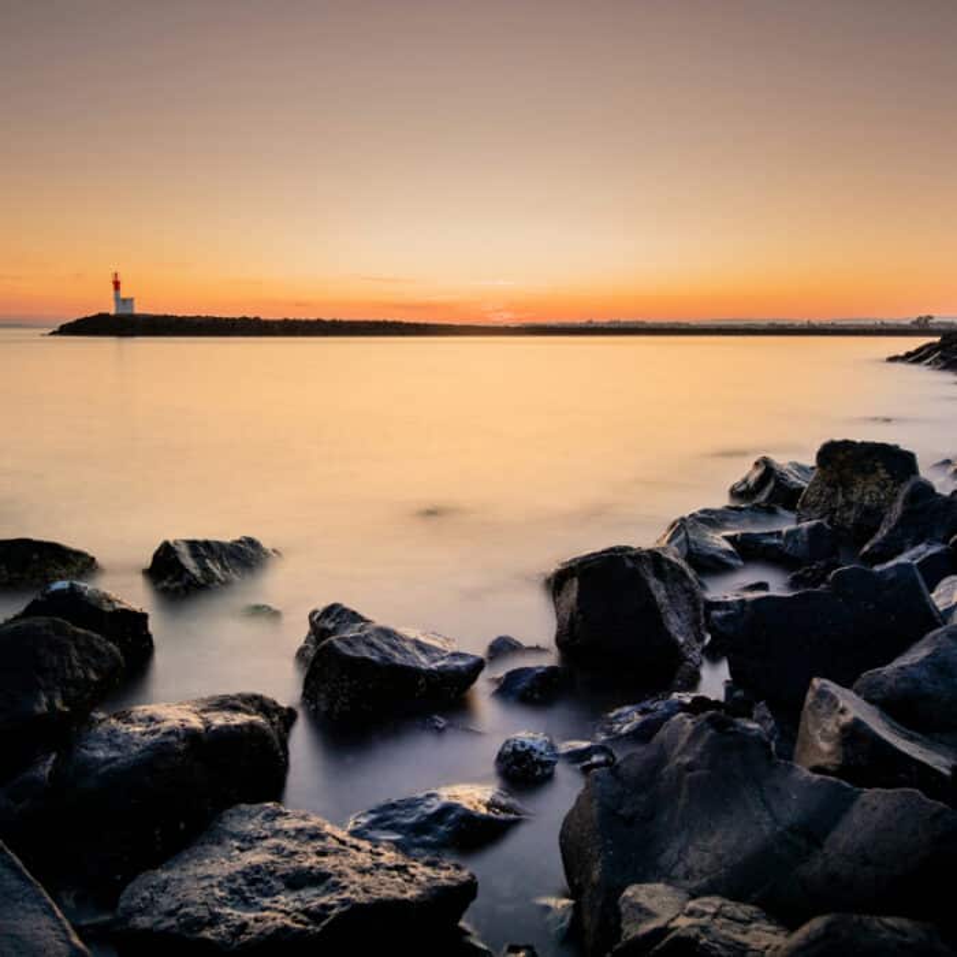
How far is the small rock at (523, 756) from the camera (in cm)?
434.0
